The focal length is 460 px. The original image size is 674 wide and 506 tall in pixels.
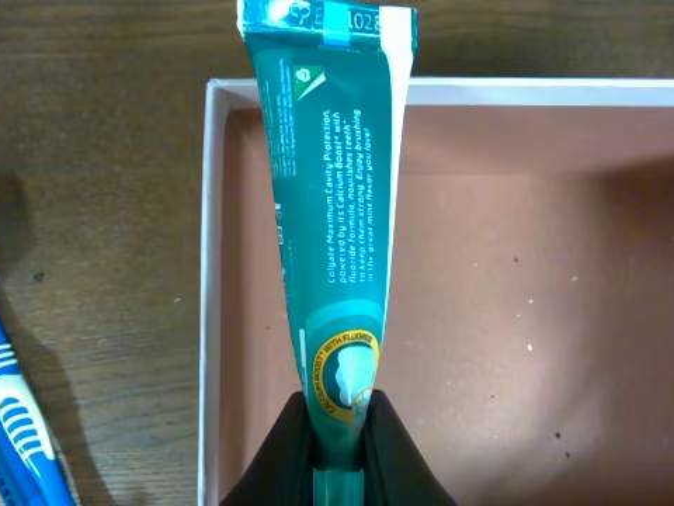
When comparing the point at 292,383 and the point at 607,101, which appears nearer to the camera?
the point at 607,101

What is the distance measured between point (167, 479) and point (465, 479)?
123mm

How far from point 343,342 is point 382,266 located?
0.050 ft

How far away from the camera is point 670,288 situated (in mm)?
191

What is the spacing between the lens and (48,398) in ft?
0.62

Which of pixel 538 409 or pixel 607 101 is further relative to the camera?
pixel 538 409

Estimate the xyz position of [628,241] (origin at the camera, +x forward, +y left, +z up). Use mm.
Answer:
(193, -126, 5)

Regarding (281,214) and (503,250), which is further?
(503,250)

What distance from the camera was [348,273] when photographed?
8.2cm

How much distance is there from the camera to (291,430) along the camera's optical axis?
0.246 feet

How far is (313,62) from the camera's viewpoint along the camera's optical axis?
3.29 inches

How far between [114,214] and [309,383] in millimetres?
150

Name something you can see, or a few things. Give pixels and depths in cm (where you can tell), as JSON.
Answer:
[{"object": "toothpaste tube", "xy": [332, 211], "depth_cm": 8.3}, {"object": "container", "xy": [215, 281]}]

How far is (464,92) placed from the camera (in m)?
0.12

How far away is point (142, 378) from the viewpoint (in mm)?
190

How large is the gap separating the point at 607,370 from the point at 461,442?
6.9 centimetres

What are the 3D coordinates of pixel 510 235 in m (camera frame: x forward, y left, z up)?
(0.194, -0.074, 0.007)

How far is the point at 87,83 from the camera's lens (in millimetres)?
198
